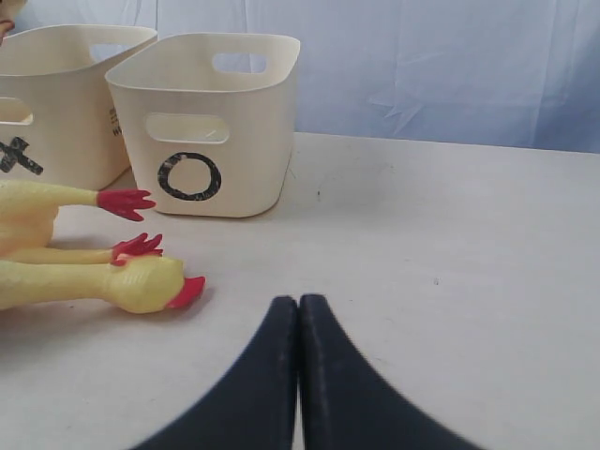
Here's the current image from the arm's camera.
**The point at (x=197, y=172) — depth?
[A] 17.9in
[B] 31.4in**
A

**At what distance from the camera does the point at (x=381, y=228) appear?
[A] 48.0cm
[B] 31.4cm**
A

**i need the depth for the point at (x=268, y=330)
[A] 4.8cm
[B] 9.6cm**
B

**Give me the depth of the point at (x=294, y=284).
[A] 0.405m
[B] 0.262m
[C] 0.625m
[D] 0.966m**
A

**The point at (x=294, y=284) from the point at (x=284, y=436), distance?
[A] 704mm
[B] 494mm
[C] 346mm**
C

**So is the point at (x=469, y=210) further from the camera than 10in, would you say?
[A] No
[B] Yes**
B

